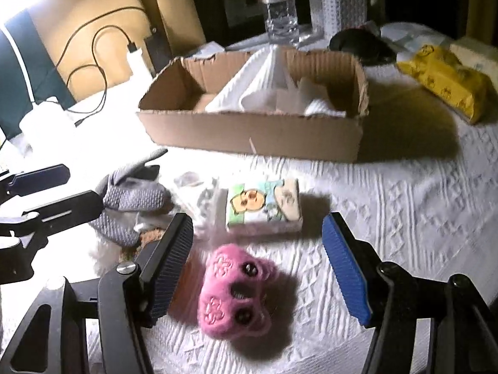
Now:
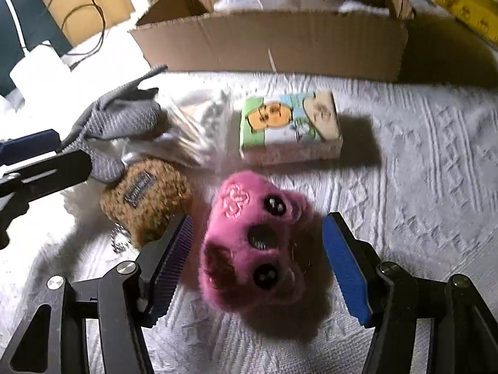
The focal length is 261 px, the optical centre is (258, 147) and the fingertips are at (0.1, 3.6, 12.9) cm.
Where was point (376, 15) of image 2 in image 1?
[334, 117]
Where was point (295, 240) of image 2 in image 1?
[265, 293]
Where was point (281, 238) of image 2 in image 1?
[255, 291]
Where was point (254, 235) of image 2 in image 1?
[235, 290]
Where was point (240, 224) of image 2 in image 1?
[226, 282]
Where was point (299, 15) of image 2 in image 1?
[273, 117]
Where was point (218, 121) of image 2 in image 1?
[209, 203]
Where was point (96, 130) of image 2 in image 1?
[113, 203]
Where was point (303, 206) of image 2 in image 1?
[270, 269]
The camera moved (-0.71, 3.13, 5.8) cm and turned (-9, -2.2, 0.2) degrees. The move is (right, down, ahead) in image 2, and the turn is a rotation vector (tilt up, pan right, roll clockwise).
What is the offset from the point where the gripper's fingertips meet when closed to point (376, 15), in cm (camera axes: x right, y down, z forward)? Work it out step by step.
Match in image 1: (334, 117)
Lens distortion: too large to triangulate
Estimated depth ≈ 14.9 cm
Right of the camera ≈ 8.1 cm
Down from the camera ≈ -9.1 cm
From the fingertips = (right, down, depth) - fingertips = (8.1, -9.1, 14.9) - (0.1, 3.6, 12.9) = (8.0, -12.7, 2.0) cm
Would the fingertips close on that exact spot? no
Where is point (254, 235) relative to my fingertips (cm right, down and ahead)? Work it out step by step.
Match in image 1: (235, 290)
Lens distortion: too large to triangulate
Estimated depth ≈ 11.8 cm
Right of the camera ≈ -0.2 cm
Down from the camera ≈ 4.2 cm
From the fingertips = (right, down, depth) - fingertips = (-0.2, 4.2, 11.8) - (0.1, 3.6, 12.9) = (-0.3, 0.6, -1.1) cm
Would the fingertips close on that exact spot? yes
